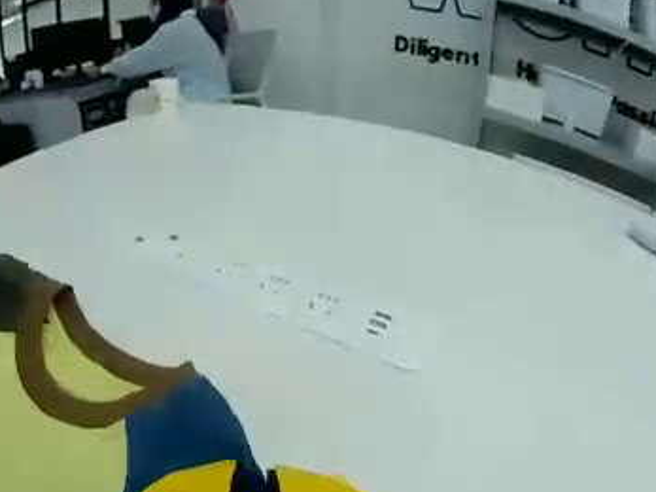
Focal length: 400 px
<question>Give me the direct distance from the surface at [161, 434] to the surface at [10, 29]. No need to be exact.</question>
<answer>About 683 cm</answer>
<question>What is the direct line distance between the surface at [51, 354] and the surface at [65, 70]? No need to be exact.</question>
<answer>About 283 cm</answer>
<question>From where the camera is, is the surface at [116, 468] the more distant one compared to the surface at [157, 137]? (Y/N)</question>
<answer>N</answer>
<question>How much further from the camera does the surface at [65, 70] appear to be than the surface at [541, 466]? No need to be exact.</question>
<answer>About 196 cm</answer>
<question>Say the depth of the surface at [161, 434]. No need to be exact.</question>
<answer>About 17 cm</answer>
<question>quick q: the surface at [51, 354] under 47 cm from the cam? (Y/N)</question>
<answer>Y</answer>
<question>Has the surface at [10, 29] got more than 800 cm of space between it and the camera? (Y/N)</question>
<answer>N</answer>
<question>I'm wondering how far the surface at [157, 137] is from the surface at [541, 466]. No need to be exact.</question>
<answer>About 72 cm</answer>
